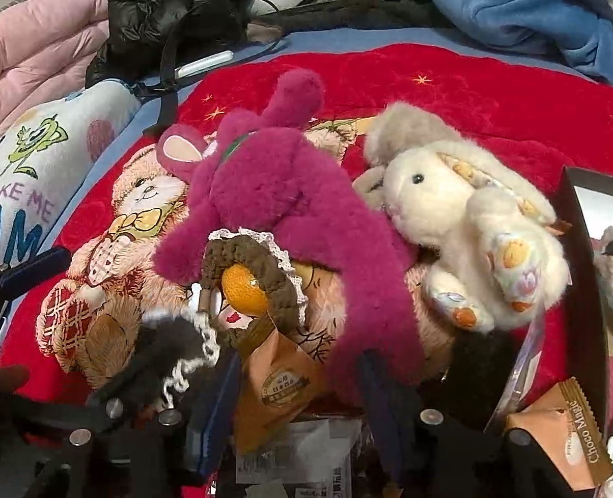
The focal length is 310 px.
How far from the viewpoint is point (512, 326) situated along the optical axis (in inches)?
4.12

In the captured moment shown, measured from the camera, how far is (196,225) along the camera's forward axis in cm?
17.9

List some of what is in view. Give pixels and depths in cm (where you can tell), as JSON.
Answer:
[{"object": "black-rimmed box", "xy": [574, 197]}, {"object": "Choco Magic packet", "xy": [564, 431]}, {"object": "tan snack packet", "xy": [279, 380], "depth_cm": 11.8}, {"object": "clear bag", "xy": [284, 487]}, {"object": "cream plush rabbit", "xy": [462, 217], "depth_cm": 12.2}]

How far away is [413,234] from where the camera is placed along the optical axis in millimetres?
140

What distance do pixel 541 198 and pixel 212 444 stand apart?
161 millimetres

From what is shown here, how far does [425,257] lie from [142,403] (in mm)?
160

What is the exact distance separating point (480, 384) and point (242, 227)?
14.2cm

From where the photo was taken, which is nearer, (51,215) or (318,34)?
(51,215)

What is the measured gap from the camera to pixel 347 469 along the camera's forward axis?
4.33 inches

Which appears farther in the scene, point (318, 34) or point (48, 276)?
point (318, 34)

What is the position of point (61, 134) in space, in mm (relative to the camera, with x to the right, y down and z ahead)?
(-373, -188, 351)

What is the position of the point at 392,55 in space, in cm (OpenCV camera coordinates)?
(11.6, -26.3, 35.4)

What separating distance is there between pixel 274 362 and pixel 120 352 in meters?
0.127

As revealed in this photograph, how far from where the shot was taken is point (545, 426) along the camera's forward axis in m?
0.073

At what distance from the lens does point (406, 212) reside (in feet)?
0.457

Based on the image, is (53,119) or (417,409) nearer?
(417,409)

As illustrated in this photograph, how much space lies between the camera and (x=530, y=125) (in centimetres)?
24.1

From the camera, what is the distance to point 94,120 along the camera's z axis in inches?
15.88
